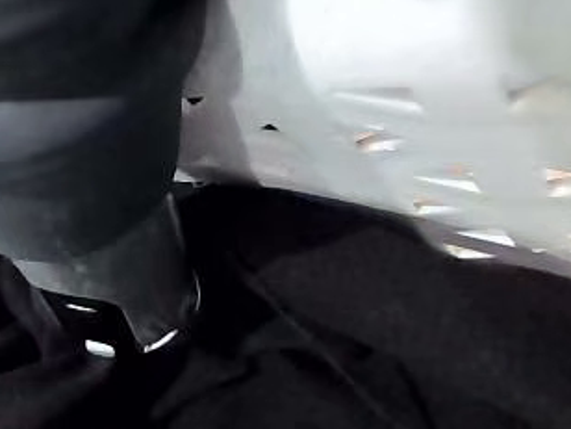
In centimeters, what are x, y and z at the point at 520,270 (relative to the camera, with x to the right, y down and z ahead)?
(3.3, 0.8, 8.6)

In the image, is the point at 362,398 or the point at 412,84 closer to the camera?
the point at 412,84

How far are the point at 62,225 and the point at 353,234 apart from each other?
0.048 m

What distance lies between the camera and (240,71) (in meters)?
0.073

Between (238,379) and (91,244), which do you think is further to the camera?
(238,379)

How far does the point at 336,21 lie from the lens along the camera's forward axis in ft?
0.188

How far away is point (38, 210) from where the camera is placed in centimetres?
6.9

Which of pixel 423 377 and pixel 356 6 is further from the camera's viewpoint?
pixel 423 377

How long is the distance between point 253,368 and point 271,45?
0.227 feet

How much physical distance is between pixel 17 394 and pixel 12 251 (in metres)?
0.028

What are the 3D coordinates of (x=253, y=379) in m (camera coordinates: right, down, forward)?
(-0.007, 0.032, 0.112)

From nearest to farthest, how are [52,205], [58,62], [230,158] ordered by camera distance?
1. [58,62]
2. [52,205]
3. [230,158]

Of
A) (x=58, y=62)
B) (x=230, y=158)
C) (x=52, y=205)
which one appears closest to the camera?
(x=58, y=62)

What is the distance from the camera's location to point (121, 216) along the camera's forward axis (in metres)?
0.089

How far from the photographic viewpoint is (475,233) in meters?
0.083

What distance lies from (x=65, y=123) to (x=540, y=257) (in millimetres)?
66

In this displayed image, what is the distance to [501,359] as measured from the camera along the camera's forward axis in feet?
0.278

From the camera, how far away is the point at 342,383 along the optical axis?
10.6 cm

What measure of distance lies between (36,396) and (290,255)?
0.056 metres

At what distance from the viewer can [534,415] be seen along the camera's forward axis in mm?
85

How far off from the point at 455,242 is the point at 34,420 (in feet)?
0.241

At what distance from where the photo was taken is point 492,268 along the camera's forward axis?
86 millimetres

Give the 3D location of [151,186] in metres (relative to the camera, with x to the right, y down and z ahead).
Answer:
(-0.020, -0.004, 0.083)
